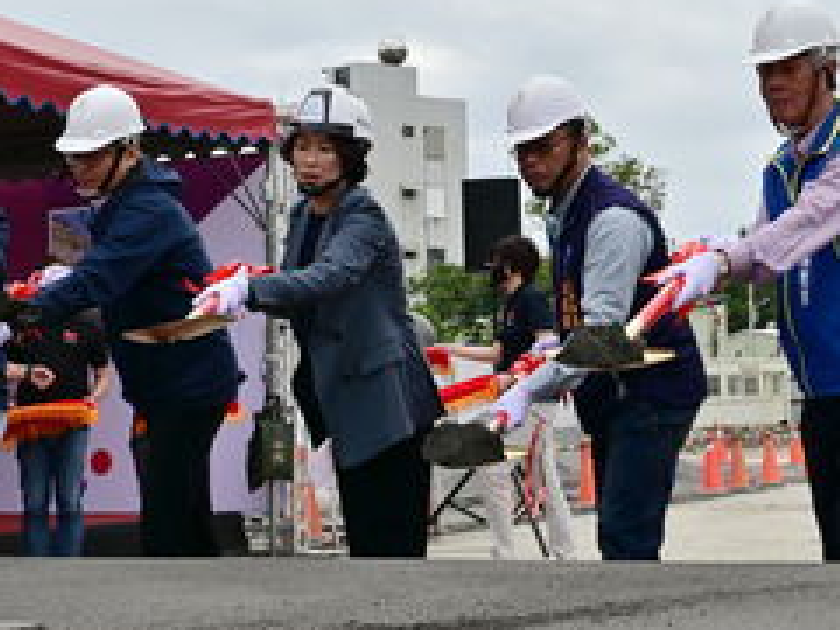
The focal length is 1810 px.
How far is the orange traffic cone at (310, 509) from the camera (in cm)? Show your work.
Opposite edges: (311, 485), (311, 542)
Real size ≈ 31.8 cm
Apparent size = 542 - 485 = 57 px
Depth = focal length * real size / apparent size = 1810 * 31.8 / 57 = 1009.8 cm
